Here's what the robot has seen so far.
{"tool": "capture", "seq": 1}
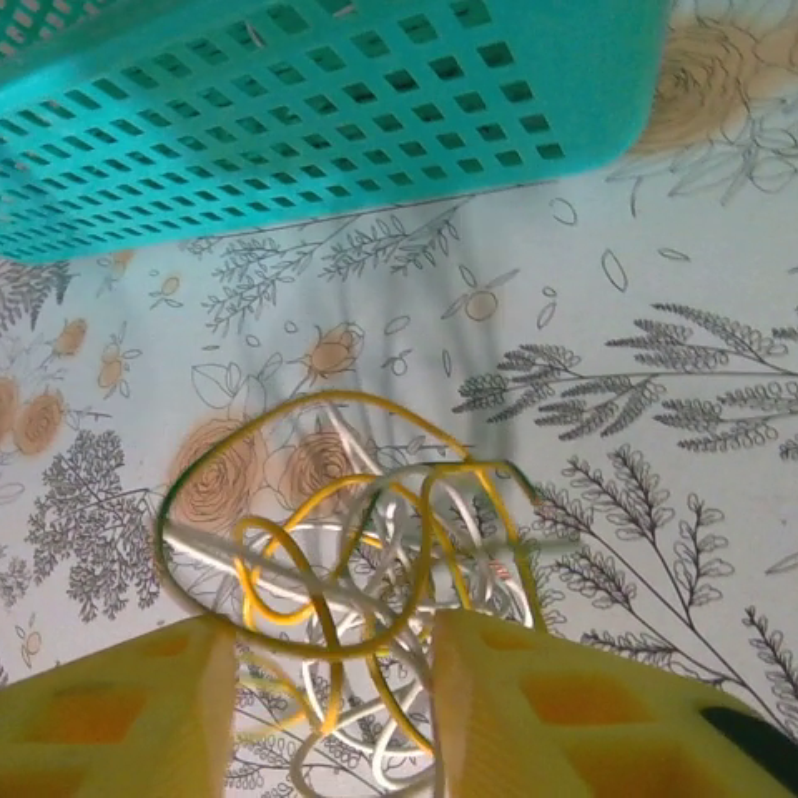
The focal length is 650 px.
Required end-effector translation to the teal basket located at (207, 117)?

Should be 3.0 centimeters left, 6.7 centimeters up and 10.6 centimeters forward.

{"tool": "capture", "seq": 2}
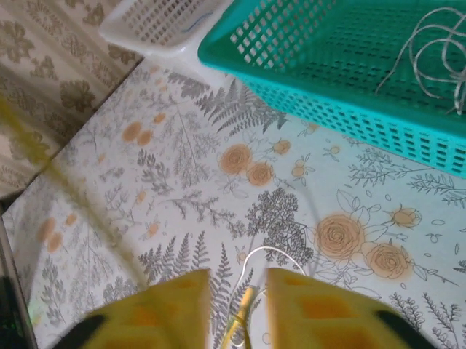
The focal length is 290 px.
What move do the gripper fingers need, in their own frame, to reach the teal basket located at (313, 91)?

5.4 centimeters right, 4.1 centimeters up and 13.2 centimeters forward.

